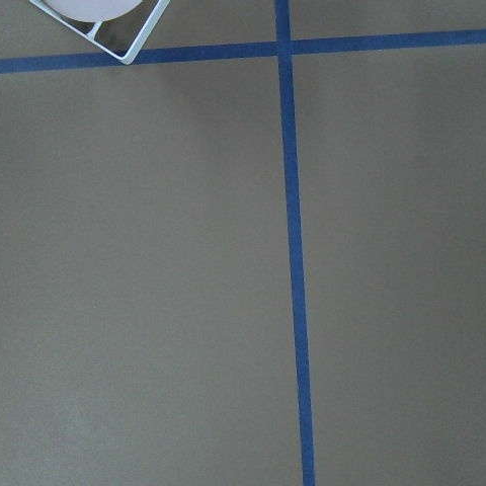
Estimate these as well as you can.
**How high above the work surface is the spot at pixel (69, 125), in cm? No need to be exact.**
Around 0 centimeters

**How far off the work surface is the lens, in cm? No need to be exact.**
Around 35 centimeters

